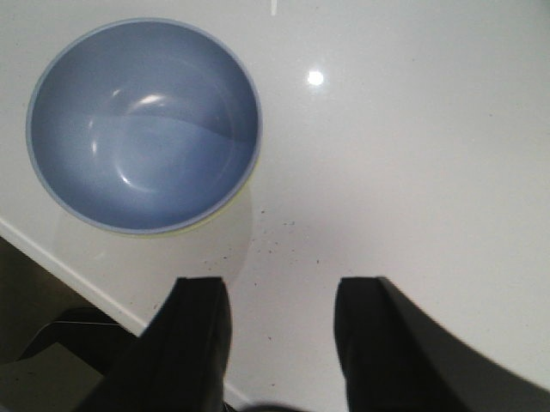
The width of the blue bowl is 13.3cm.
